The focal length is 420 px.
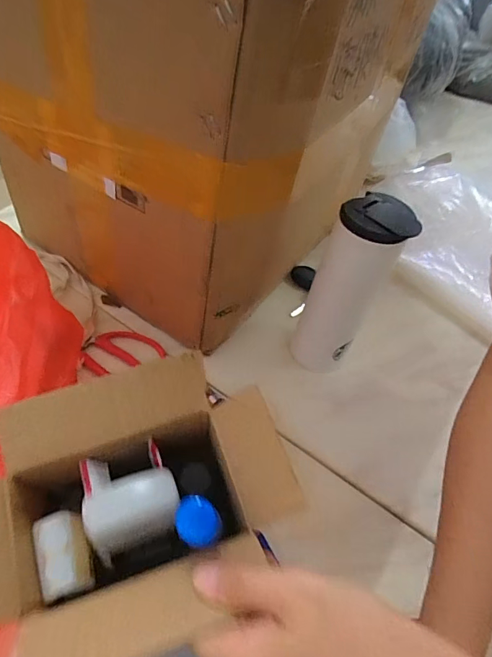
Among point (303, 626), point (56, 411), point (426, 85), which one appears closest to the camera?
point (303, 626)

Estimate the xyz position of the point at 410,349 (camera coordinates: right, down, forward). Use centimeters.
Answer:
(21.2, 2.7, 58.9)

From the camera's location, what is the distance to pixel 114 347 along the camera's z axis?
0.52 metres

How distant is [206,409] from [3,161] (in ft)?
1.47

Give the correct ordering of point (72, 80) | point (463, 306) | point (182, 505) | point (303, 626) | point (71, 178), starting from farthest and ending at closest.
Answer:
point (463, 306), point (71, 178), point (72, 80), point (182, 505), point (303, 626)

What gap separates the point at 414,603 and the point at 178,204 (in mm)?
417

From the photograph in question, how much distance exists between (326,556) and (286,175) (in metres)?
0.36

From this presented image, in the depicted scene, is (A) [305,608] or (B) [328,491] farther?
(B) [328,491]

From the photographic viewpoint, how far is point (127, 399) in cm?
29.5

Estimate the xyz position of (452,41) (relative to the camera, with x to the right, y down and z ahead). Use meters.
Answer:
(0.462, -0.656, 1.006)

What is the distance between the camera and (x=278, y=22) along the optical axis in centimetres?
26.6

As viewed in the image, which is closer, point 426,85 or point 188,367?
point 188,367

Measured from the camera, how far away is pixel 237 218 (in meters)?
0.37

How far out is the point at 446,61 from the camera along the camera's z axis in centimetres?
100.1

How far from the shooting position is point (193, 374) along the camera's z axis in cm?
30.5

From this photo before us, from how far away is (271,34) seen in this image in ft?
0.90

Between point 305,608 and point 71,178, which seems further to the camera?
point 71,178

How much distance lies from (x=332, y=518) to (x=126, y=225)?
0.37 metres

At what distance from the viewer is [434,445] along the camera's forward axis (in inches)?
20.10

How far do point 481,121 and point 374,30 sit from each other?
946 mm

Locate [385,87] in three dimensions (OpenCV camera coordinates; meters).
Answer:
(0.152, -0.271, 0.488)

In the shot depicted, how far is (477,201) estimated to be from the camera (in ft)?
2.54

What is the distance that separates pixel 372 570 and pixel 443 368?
27.2 cm
